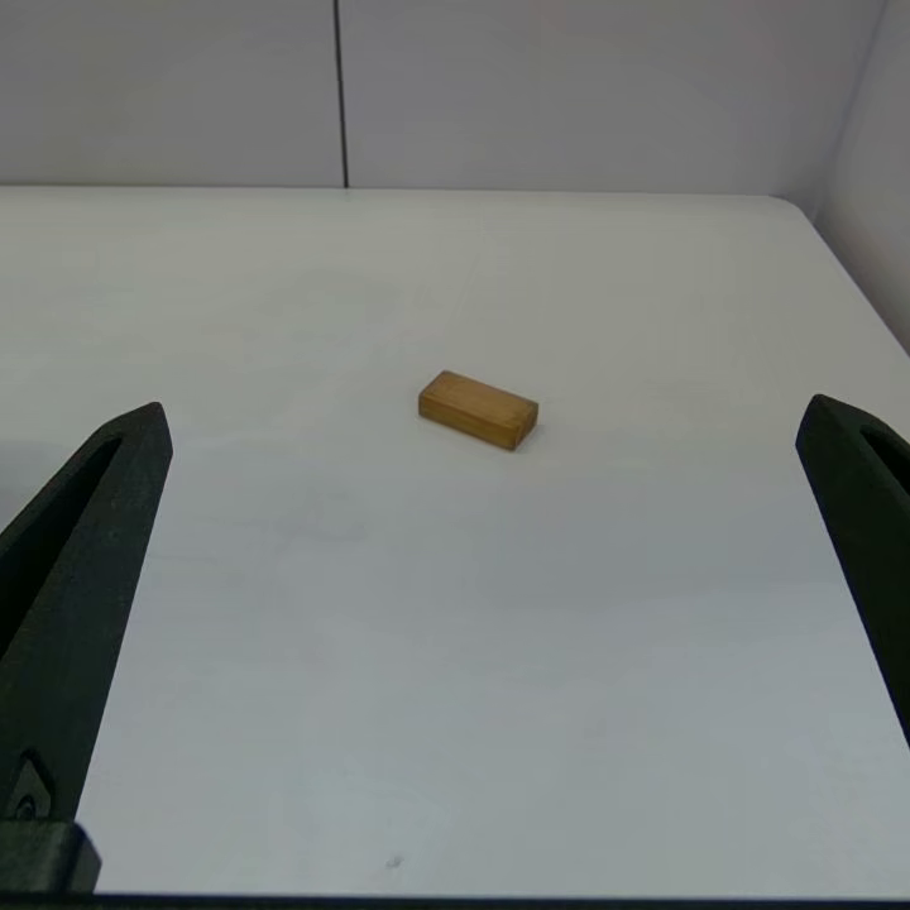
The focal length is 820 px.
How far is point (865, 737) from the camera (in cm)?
29.5
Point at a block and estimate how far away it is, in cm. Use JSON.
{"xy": [469, 406], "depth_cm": 43.3}
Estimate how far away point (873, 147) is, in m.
0.589
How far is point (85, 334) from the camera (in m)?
0.530
